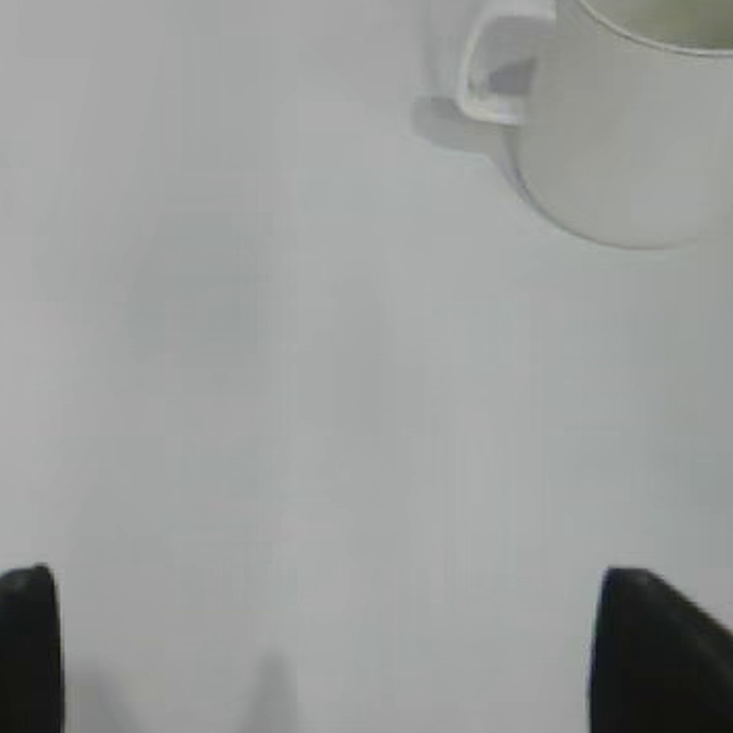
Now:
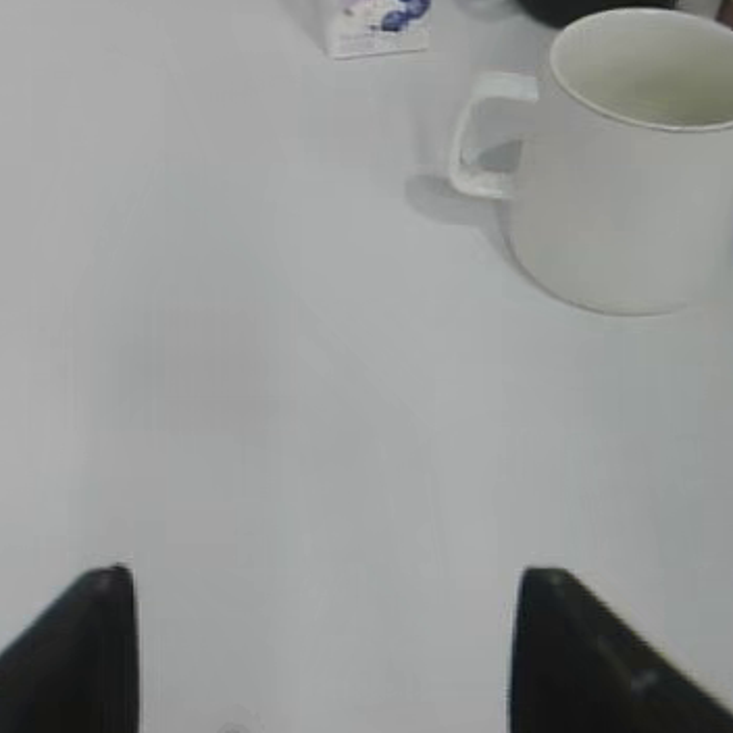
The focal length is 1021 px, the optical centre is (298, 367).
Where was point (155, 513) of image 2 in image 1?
[149, 459]
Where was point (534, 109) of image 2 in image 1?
[550, 29]
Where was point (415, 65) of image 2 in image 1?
out of view
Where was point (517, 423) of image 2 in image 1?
[525, 365]
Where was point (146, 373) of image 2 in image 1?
[140, 311]
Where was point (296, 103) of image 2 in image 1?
[297, 17]
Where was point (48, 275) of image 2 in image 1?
[36, 206]
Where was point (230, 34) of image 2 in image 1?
out of view
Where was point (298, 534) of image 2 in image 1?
[298, 481]
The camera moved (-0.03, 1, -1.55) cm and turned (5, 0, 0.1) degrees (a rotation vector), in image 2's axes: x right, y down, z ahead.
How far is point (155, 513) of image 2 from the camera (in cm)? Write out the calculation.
Match in image 1: (149, 459)
Lens distortion: small
Without the rotation = (149, 459) rotated by (-5, 0, -0.1) degrees = (147, 550)
Parallax in y = 550 - 513 = 37 px
Pixels from centre = 550 - 367 = 183 px
Depth = (focal length * move down - pixels from centre * move ahead) / parallax = (1021 * 1 - 183 * (-1.55)) / 37 = (1021 - (-283.65)) / 37 = 1304.65 / 37 = 35.3 cm
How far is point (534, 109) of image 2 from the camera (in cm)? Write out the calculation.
Match in image 1: (550, 29)
Lens distortion: small
Without the rotation = (550, 29) rotated by (-5, 0, -0.1) degrees = (543, 125)
Parallax in y = 125 - 109 = 16 px
Pixels from centre = 125 - 367 = -242 px
Depth = (focal length * move down - pixels from centre * move ahead) / parallax = (1021 * 1 - (-242) * (-1.55)) / 16 = (1021 - 375.1) / 16 = 645.9 / 16 = 40.4 cm
